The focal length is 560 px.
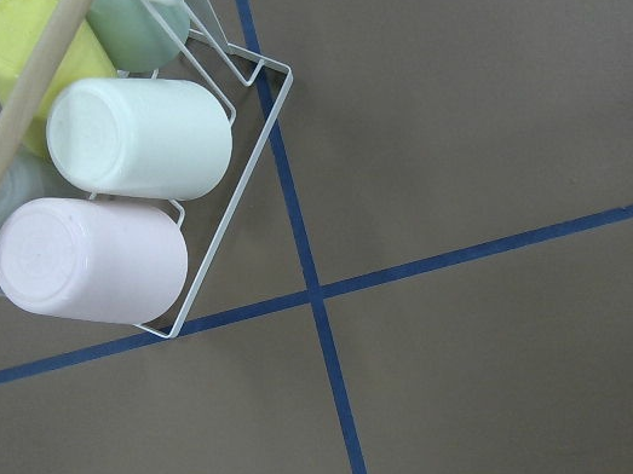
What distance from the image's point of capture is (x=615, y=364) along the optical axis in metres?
0.39

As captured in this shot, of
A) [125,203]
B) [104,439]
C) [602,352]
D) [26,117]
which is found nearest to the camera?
[26,117]

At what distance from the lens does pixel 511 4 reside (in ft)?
1.46

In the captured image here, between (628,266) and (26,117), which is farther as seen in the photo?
(628,266)

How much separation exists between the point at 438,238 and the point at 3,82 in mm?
294

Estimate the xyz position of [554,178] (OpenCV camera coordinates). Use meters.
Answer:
(0.177, -0.044, 0.418)

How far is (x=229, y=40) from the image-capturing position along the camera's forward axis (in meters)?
0.47

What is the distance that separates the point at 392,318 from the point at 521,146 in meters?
0.16

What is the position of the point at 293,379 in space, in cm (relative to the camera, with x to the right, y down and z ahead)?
(-1.7, 10.5, 41.1)

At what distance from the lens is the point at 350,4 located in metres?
0.46

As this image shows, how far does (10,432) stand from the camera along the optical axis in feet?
1.40

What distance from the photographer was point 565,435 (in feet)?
1.26

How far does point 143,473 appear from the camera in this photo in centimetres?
41.0

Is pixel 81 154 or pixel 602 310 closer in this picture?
pixel 81 154

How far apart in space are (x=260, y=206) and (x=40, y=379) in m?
0.21

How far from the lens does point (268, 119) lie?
0.45 meters

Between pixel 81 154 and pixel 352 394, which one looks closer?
pixel 81 154

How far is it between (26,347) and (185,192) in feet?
0.68

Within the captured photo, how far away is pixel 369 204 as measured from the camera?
0.43 metres

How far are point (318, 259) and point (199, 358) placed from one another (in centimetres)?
11.7

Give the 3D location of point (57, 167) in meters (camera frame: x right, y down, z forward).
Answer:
(-0.136, -0.037, 0.300)

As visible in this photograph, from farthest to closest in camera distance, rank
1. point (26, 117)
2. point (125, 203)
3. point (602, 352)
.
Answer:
point (602, 352), point (125, 203), point (26, 117)

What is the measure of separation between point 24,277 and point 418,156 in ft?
0.93
